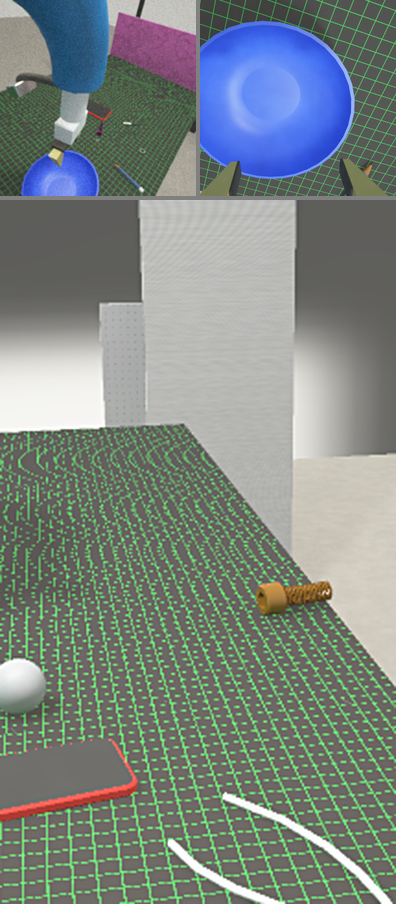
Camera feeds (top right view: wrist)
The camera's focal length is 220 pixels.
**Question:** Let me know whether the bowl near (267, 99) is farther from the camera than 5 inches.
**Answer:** yes

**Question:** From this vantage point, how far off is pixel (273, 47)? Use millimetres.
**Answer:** 222 millimetres

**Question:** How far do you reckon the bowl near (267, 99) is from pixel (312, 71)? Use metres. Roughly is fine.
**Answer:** 0.06 metres

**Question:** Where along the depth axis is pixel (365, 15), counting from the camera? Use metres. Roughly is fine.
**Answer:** 0.22 metres

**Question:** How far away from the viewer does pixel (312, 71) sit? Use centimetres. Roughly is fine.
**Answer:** 23 centimetres

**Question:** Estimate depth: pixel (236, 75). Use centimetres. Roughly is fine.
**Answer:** 24 centimetres

